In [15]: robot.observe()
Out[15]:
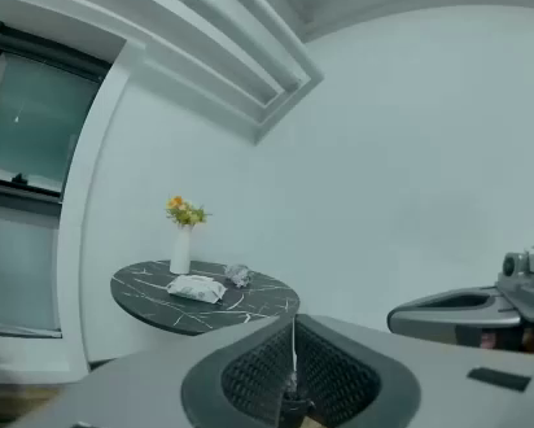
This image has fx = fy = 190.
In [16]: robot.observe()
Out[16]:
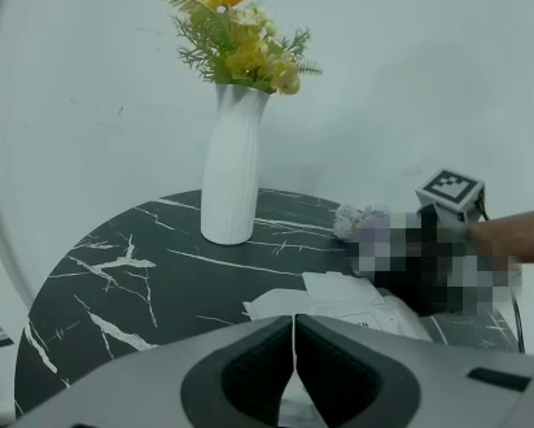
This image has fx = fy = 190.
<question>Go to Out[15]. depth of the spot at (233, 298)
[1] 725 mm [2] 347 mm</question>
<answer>1</answer>
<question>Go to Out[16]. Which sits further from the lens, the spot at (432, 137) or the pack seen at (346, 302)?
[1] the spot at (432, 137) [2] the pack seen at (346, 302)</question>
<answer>1</answer>
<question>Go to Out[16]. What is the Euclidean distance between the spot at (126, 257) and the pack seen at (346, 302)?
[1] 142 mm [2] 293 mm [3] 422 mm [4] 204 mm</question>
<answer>2</answer>
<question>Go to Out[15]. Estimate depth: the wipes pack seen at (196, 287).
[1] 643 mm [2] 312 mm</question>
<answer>1</answer>
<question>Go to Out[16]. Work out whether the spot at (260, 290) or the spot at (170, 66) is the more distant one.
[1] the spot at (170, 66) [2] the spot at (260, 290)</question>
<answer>1</answer>
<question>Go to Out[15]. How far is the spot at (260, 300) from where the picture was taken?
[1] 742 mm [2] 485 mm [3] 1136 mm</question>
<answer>1</answer>
